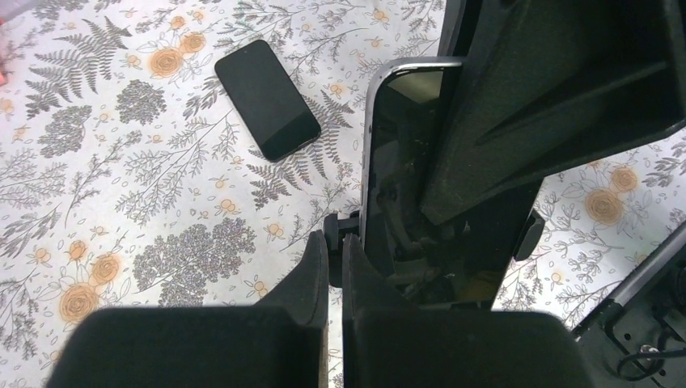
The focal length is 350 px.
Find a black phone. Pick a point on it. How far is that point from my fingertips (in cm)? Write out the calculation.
Where the fingertips would meet: pixel (339, 241), depth ≈ 14.9 cm
Black phone: pixel (279, 120), depth ≈ 39.3 cm
Forward = object depth - fingertip depth = 39.3 - 14.9 = 24.4 cm
Right of the fingertips ≈ -7.2 cm
Down from the fingertips ≈ -10.6 cm
Distance = √(forward² + right² + down²) = √(24.4² + (-7.2)² + (-10.6)²) = 27.6 cm
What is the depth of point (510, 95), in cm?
10.1
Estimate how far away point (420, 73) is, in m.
0.10
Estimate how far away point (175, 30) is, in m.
0.43
